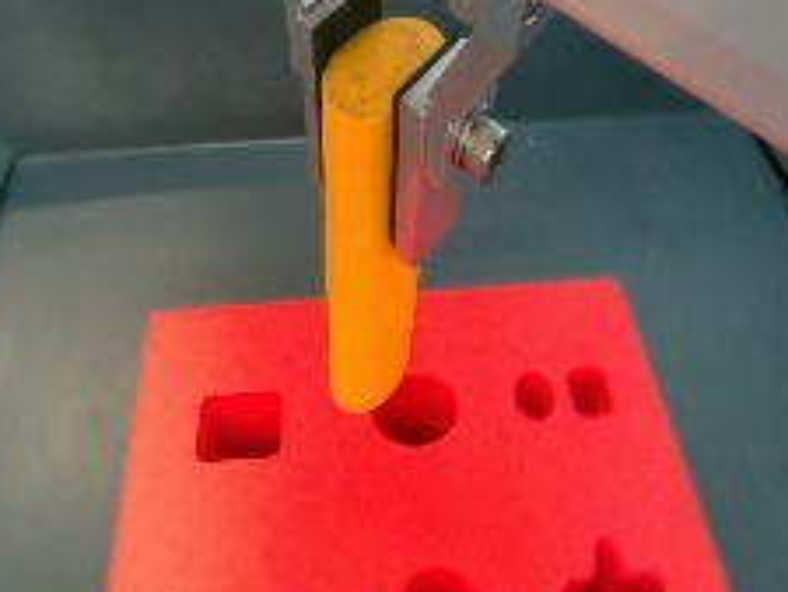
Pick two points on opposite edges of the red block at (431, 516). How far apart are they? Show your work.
Actual size ≈ 22.8 cm
Edges: (120, 516), (698, 516)
Size in the image = 698 - 120 = 578 px
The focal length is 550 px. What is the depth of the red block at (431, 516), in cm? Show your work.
Depth = focal length × actual size / size in the image = 550 × 22.8 / 578 = 21.7 cm
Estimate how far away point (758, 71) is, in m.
0.06
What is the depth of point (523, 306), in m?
0.26
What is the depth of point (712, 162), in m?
0.39
